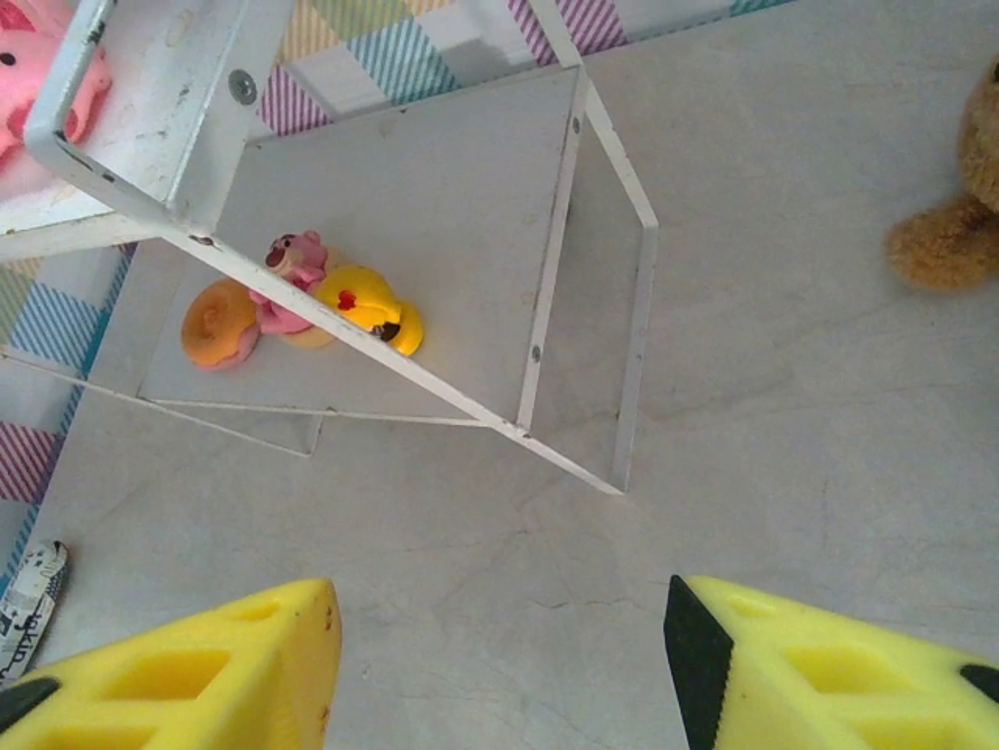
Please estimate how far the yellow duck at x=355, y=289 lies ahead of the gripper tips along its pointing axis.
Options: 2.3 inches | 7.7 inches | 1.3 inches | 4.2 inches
7.7 inches
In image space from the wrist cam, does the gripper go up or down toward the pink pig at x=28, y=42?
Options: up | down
up
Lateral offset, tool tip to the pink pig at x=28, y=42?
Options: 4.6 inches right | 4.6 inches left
4.6 inches left
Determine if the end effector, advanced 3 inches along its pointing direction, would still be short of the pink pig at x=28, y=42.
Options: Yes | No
Yes
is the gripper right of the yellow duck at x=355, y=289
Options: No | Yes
Yes
